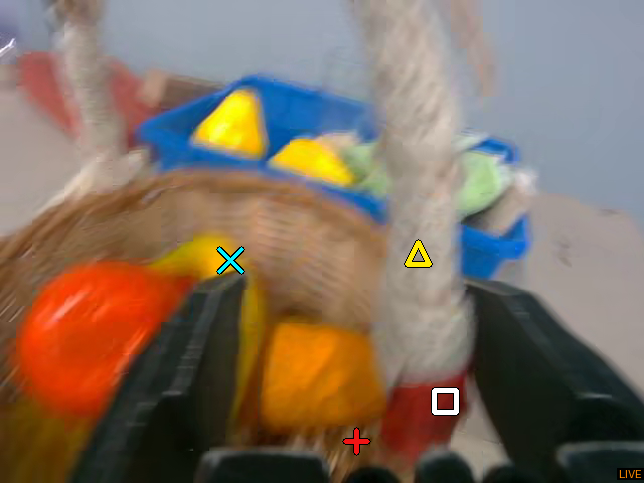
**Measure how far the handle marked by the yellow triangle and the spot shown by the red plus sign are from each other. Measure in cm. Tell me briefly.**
The distance is about 12.5 centimeters.

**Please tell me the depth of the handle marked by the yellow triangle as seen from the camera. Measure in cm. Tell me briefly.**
I'd say 8.9 centimeters.

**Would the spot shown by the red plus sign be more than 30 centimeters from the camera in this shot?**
No.

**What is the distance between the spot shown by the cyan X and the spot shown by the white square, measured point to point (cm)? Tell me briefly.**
Close to 14.8 centimeters.

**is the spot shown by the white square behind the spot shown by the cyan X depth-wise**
No.

